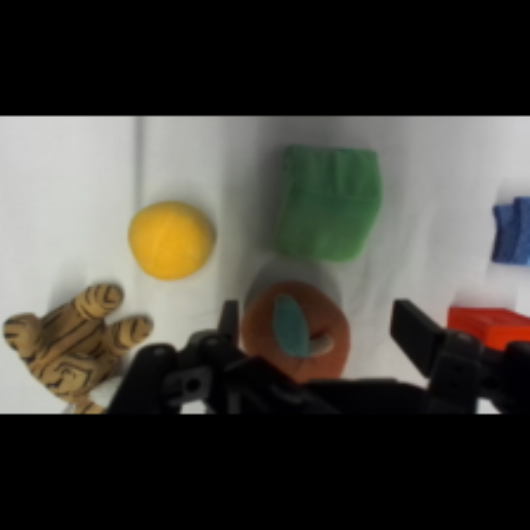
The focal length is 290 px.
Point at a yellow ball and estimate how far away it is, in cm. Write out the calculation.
Location: (171, 240)
Opposite edges: (135, 257), (209, 220)
Size in the image = √((209 − 135)² + (257 − 220)²) = 83 px
True size ≈ 6.5 cm
Distance from the camera = focal length × true size ÷ size in the image = 290 × 6.5 ÷ 83 = 22.7 cm
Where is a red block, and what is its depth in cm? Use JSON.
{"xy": [488, 322], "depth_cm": 23.9}
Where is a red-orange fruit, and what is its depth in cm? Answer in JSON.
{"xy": [294, 332], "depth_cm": 20.9}
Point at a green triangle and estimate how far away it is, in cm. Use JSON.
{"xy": [330, 202], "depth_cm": 22.6}
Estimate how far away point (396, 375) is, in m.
0.293
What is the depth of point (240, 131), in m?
0.259
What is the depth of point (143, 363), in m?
0.095
